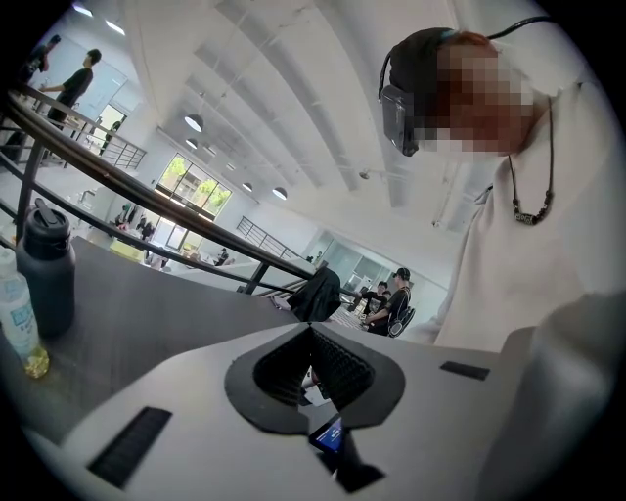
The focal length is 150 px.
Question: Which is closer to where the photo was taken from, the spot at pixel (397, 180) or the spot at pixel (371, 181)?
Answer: the spot at pixel (397, 180)

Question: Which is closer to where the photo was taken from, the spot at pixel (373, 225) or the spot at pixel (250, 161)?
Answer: the spot at pixel (373, 225)

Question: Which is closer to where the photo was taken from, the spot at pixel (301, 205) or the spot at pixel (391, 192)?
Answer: the spot at pixel (391, 192)

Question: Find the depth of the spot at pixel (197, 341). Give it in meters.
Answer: 0.33 m

